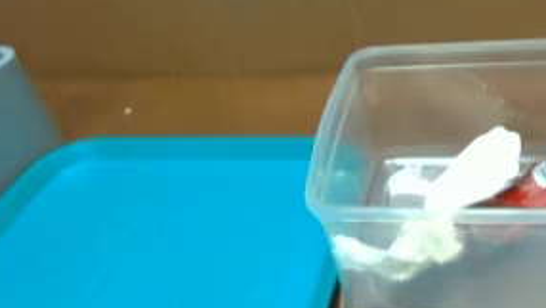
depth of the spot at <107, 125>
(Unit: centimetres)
~66.9 centimetres
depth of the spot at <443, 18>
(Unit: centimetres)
~59.7 centimetres
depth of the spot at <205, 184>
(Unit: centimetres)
~53.9 centimetres
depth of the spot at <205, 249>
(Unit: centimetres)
~47.2 centimetres
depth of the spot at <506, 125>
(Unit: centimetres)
~46.4 centimetres
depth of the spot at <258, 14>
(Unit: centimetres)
~65.9 centimetres
